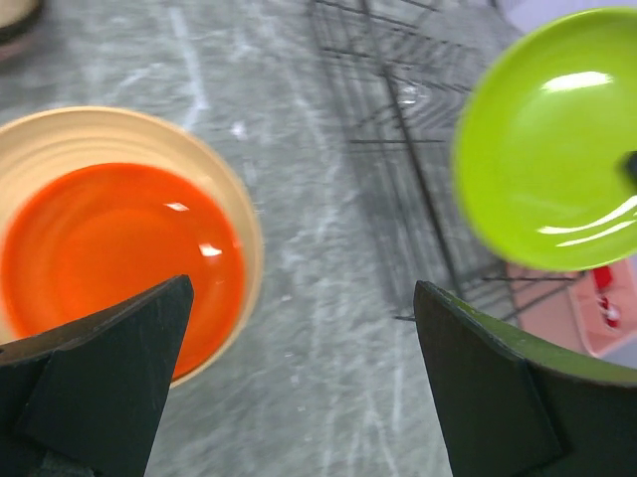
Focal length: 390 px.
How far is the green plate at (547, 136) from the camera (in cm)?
22.6
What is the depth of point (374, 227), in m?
0.43
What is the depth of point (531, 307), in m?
0.53
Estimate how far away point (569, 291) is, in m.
0.48
